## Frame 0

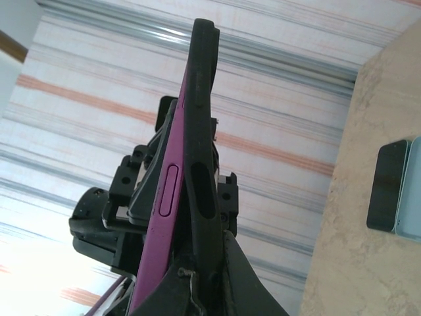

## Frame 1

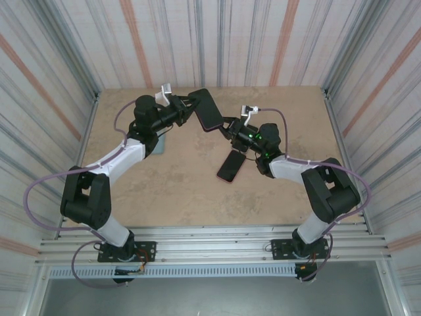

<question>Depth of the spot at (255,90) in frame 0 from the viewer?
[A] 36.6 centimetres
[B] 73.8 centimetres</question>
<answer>B</answer>
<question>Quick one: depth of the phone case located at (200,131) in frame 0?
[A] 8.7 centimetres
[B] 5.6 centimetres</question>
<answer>A</answer>
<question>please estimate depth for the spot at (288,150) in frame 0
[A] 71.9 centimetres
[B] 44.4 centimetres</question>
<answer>A</answer>
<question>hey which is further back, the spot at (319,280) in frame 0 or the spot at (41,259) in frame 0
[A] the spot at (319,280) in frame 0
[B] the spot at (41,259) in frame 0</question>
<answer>B</answer>
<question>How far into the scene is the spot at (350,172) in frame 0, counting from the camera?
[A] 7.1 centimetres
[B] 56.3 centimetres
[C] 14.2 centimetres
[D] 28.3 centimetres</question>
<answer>B</answer>
